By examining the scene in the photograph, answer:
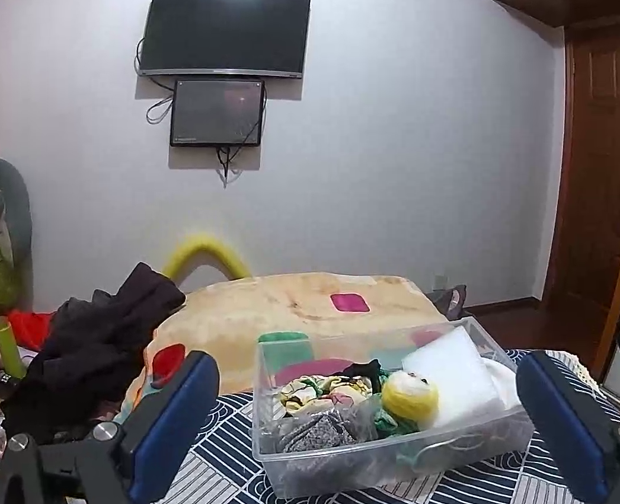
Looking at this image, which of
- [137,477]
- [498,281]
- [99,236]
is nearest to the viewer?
[137,477]

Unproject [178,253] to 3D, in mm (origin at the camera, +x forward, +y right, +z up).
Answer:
(1578, -597, -7)

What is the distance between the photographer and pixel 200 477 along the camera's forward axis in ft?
0.946

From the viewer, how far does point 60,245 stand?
143.0cm

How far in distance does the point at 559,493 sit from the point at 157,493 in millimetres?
343

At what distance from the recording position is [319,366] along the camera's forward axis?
0.397m

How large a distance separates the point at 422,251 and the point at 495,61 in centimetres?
121.6

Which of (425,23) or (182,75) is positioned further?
(425,23)

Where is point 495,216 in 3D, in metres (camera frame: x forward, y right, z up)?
(1.963, 1.094, 0.214)

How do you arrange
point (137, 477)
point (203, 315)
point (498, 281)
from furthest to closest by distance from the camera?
point (498, 281) > point (203, 315) > point (137, 477)

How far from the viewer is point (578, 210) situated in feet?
5.886

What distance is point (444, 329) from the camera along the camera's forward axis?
1.314 ft

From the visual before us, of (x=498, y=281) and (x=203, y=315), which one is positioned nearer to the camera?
(x=203, y=315)

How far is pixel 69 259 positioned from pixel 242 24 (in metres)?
1.306

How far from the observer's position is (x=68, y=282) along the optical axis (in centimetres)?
147.8

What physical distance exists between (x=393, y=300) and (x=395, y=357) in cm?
56.2

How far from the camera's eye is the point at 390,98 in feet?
5.380

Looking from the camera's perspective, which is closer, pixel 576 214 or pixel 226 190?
pixel 226 190

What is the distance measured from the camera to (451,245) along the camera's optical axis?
6.350 feet

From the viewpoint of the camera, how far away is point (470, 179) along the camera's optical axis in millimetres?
1856

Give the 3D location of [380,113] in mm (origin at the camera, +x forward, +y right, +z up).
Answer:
(1648, 323, 669)

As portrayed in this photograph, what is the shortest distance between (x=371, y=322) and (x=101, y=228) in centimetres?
130.5

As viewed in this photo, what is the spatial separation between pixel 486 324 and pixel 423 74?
151.0 centimetres
